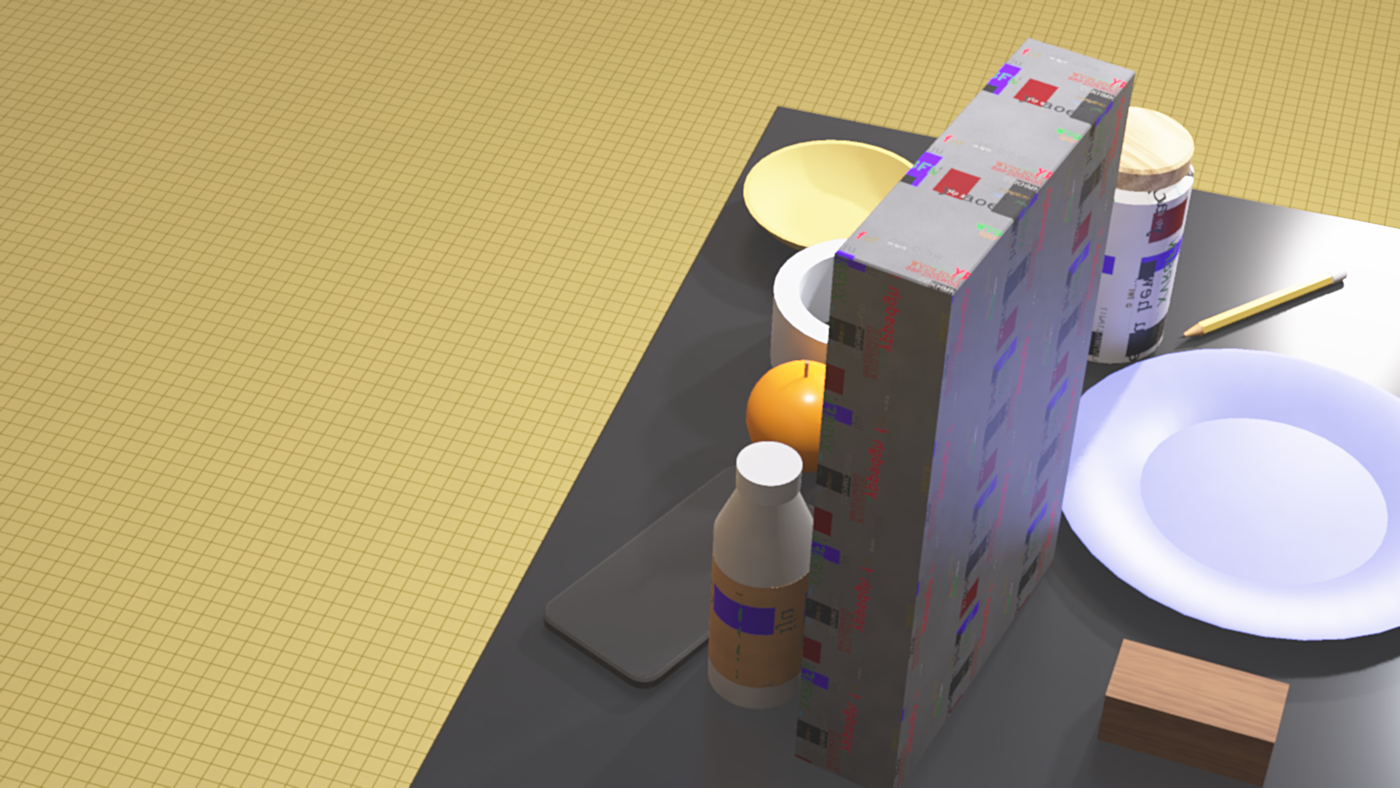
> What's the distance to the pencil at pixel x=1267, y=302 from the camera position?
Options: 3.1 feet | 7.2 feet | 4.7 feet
4.7 feet
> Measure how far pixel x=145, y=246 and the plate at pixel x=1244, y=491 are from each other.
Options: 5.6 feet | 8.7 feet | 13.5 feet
5.6 feet
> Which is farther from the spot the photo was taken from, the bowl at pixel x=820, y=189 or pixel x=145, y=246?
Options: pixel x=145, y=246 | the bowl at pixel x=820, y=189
pixel x=145, y=246
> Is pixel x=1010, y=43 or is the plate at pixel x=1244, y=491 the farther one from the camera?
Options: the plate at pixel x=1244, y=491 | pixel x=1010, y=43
pixel x=1010, y=43
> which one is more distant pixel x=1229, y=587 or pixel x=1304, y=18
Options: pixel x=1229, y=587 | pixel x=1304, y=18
pixel x=1304, y=18
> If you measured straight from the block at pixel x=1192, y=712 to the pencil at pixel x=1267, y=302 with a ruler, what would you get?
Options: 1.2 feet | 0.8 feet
1.2 feet
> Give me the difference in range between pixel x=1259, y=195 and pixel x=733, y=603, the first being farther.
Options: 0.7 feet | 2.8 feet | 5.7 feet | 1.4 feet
5.7 feet
